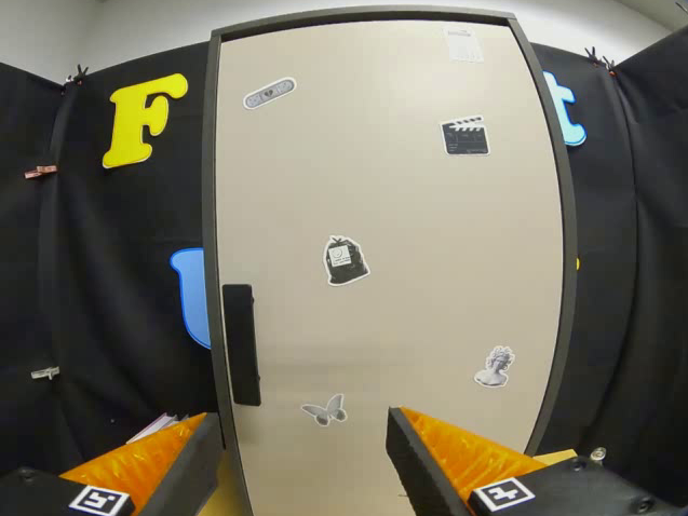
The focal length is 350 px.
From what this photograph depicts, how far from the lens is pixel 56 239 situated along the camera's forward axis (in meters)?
0.800

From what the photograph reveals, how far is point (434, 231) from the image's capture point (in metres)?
0.330

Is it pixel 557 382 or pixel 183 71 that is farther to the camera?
pixel 183 71

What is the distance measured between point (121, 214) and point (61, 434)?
830mm

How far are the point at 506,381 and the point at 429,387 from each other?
8.3 centimetres

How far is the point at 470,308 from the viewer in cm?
32.7

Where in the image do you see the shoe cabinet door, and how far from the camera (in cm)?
(388, 275), 33.9 cm

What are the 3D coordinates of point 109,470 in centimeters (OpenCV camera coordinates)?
(-7.4, 8.0, 7.6)

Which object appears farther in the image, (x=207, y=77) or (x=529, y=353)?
(x=207, y=77)

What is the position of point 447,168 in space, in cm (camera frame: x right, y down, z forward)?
(10.3, -9.9, 32.6)

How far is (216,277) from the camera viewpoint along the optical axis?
36.5cm

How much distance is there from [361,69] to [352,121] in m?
0.076

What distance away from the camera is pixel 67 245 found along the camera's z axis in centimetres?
82.6

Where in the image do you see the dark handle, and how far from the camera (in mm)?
(242, 345), 351 mm

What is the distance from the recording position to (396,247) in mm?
336

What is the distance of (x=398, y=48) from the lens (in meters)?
0.328

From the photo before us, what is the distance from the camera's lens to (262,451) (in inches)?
14.45

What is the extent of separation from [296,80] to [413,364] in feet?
1.208

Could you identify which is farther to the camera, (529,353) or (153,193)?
(153,193)
